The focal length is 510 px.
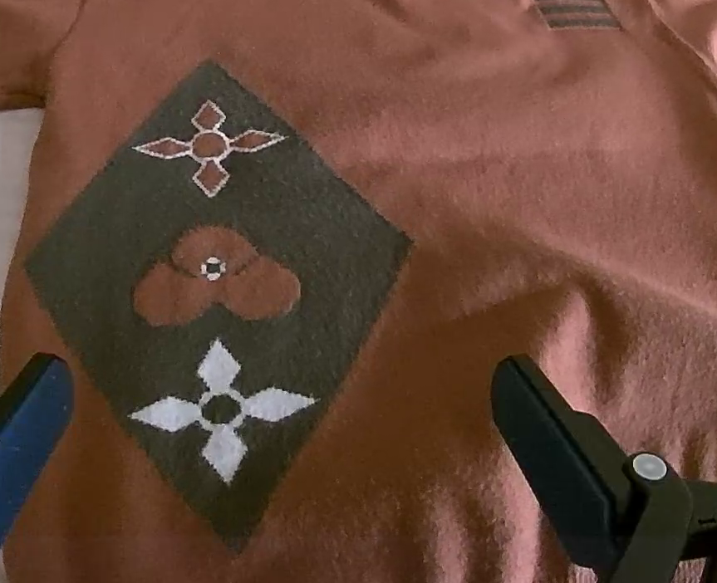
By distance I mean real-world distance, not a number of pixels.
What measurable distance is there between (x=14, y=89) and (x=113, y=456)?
0.706 feet

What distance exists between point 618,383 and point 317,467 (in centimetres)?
13.9

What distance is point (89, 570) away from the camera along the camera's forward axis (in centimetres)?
16.0

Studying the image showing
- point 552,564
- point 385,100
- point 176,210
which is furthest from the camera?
point 385,100

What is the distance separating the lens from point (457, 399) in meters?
0.201

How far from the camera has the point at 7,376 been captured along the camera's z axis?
17.7cm

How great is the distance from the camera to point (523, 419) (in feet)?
0.343

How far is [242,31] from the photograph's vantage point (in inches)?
10.62

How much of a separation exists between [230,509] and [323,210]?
13.7 cm

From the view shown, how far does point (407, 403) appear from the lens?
0.203 meters

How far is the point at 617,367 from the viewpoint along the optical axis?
0.216 meters

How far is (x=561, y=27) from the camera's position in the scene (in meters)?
0.324

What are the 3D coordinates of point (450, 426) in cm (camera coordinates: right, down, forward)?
(3.7, 5.4, 19.7)

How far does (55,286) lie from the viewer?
0.194m

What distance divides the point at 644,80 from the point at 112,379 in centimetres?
38.1

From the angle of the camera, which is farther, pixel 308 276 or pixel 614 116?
pixel 614 116

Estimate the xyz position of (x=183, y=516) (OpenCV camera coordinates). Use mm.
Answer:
(-63, 89, 176)

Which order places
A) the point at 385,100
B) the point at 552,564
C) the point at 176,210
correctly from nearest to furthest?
the point at 552,564 → the point at 176,210 → the point at 385,100

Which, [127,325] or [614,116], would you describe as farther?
[614,116]

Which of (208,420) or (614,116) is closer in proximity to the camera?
(208,420)

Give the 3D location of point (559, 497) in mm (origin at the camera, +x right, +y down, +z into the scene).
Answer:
(38, 39, 85)

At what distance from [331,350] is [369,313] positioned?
0.023 meters

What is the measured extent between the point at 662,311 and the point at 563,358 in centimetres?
6.9
